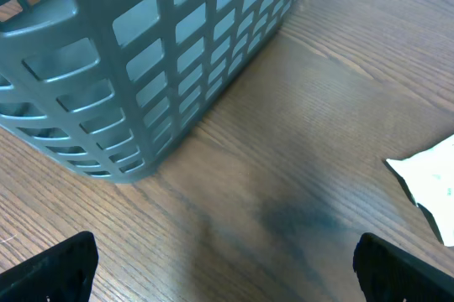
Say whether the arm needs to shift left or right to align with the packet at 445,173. Right.
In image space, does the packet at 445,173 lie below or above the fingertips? Above.
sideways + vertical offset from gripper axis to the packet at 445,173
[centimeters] 20.4 cm right, 5.5 cm down.
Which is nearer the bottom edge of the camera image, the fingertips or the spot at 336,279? The spot at 336,279.
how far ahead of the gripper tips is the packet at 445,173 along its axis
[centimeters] 14.4 cm.
